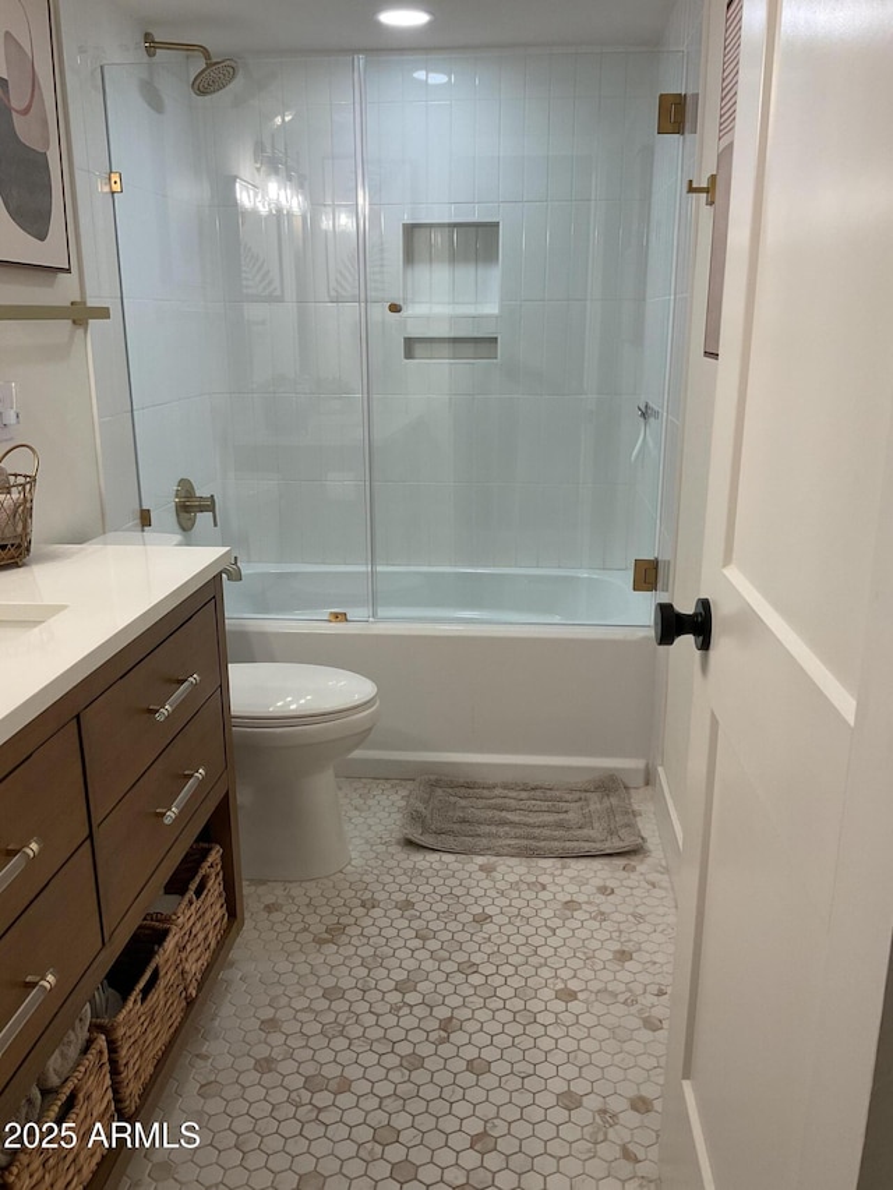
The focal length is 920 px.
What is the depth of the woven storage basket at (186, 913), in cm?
178.4
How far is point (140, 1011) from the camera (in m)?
1.53
